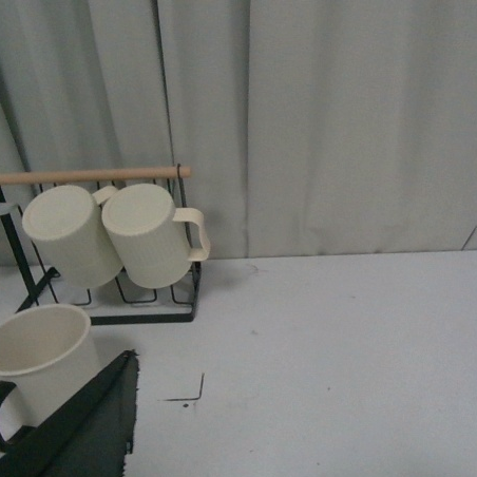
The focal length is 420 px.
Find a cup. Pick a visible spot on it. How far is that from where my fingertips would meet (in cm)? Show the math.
Where the fingertips would meet: at (292, 352), depth ≈ 10.0 cm
Cup: at (142, 221), depth ≈ 42.6 cm
Forward = object depth - fingertip depth = 42.6 - 10.0 = 32.6 cm
Right of the fingertips ≈ -12.6 cm
Down from the fingertips ≈ -6.0 cm
Straight-line distance = √(forward² + right² + down²) = √(32.6² + (-12.6)² + (-6.0)²) = 35.5 cm
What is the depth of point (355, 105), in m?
0.52
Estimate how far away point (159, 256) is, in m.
0.45
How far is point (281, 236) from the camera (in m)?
0.63
